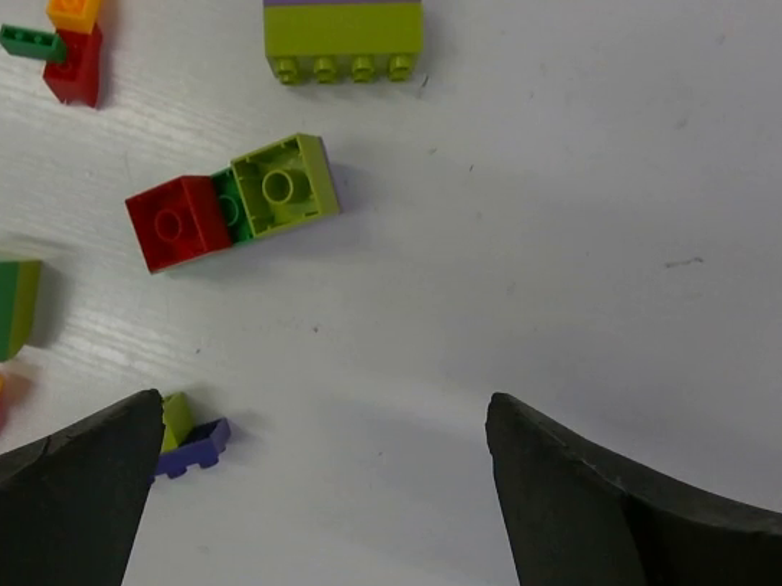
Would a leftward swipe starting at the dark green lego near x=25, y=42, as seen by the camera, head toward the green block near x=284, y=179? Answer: no
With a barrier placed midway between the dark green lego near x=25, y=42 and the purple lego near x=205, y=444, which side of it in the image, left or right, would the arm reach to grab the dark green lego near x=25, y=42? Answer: left
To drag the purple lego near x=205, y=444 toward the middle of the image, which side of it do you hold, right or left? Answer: right
